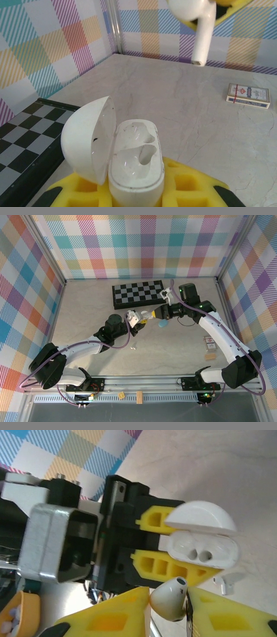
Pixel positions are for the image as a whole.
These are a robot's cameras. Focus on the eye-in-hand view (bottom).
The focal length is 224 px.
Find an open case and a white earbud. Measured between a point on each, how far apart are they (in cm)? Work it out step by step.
Open case: pixel (204, 550), depth ≈ 14.2 cm
White earbud: pixel (171, 598), depth ≈ 8.3 cm
Gap in the image plane ≈ 2.4 cm
Depth gap = 14.2 - 8.3 = 5.9 cm
Straight-line distance = sqrt(gap in the image plane^2 + depth gap^2) = sqrt(2.4^2 + 5.9^2) = 6.4 cm
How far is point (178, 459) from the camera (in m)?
0.533
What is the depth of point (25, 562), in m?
0.115
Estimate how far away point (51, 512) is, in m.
0.117
